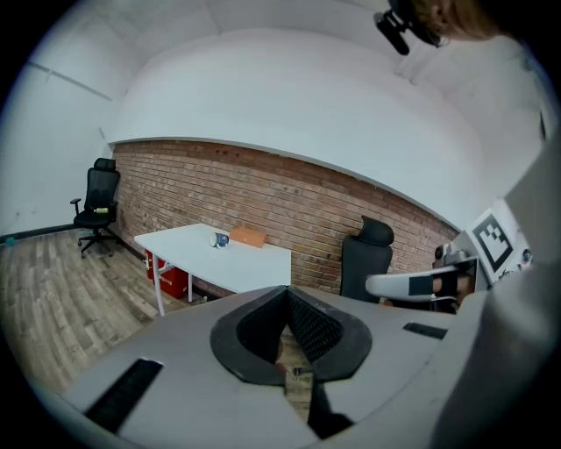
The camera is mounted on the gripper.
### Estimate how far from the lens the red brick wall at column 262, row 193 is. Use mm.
969 mm

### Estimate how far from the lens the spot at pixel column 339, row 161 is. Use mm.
777 mm

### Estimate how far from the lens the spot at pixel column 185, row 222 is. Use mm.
1034 mm

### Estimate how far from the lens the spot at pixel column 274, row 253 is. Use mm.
858 mm

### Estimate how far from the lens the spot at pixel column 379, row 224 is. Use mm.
761 mm

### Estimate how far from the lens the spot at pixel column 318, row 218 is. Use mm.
961 mm

